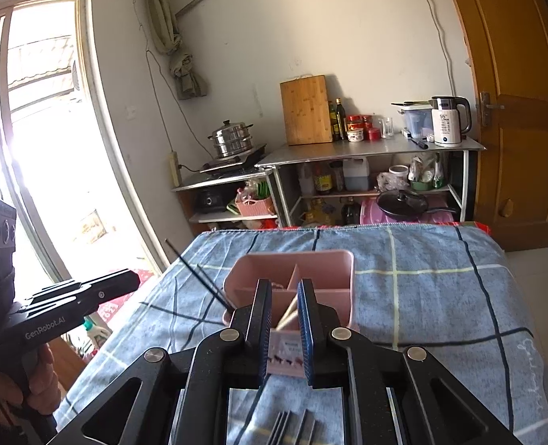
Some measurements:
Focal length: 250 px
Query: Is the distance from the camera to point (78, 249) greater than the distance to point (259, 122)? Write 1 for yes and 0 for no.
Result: 1
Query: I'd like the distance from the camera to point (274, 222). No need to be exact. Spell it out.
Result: One hundred sixty-eight centimetres
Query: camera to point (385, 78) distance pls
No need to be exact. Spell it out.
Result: One hundred twenty-two centimetres
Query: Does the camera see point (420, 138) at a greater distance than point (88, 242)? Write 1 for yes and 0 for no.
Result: 0
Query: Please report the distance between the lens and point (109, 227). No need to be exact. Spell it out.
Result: Three hundred forty-one centimetres
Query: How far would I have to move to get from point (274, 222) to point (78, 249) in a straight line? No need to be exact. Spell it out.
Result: Three hundred forty-one centimetres
